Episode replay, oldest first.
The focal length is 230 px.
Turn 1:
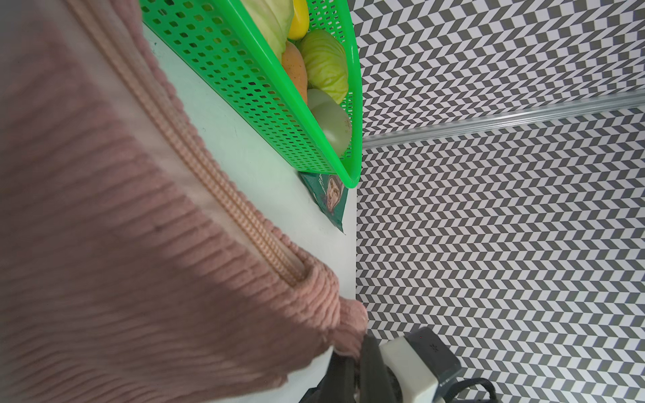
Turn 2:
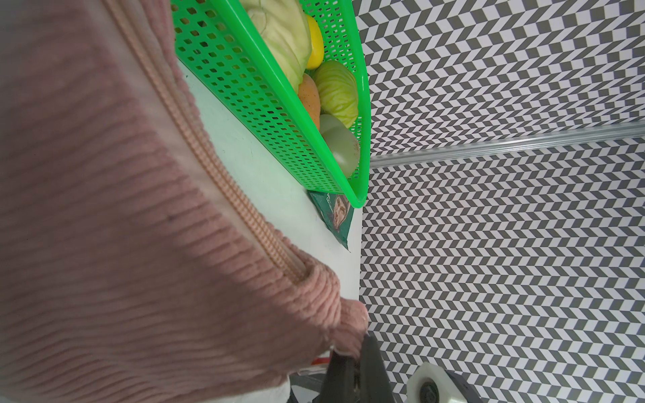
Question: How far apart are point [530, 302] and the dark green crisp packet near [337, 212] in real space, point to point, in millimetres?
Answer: 639 mm

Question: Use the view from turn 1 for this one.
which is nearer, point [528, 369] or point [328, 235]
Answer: Point [328, 235]

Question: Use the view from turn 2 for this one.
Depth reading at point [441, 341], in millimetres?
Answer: 716 mm

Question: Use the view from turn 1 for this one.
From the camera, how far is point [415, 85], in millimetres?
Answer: 620 mm

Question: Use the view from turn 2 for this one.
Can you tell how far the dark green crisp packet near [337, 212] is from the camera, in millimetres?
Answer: 486 mm

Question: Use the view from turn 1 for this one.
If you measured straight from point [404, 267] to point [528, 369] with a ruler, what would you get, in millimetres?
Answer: 416 mm

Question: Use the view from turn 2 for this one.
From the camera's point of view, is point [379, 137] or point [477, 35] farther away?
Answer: Point [379, 137]

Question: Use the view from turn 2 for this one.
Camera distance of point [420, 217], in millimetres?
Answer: 801 mm

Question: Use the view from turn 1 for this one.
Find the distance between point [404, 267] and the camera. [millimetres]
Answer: 792 mm

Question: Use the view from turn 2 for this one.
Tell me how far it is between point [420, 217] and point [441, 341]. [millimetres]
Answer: 378 mm

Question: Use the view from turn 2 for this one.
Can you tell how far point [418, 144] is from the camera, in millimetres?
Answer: 786 mm

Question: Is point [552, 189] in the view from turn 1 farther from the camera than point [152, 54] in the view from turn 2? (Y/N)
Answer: Y

